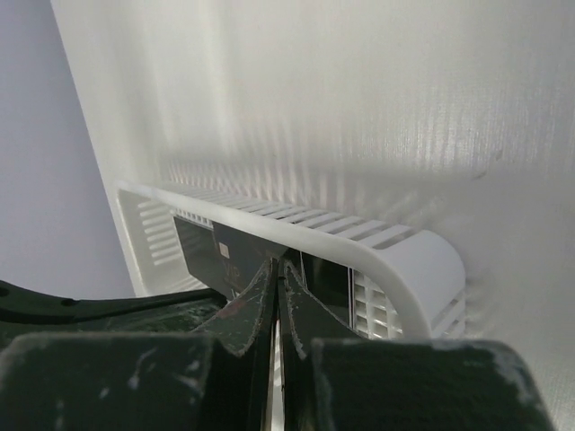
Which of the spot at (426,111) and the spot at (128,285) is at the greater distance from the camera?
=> the spot at (128,285)
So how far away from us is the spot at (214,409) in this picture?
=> about 1.2 inches
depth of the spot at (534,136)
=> about 3.2 inches
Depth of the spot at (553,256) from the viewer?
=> about 3.3 inches
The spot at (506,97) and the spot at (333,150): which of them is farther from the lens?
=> the spot at (333,150)
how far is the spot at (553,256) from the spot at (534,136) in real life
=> about 1.2 inches
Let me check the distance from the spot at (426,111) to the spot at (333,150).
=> about 1.6 inches
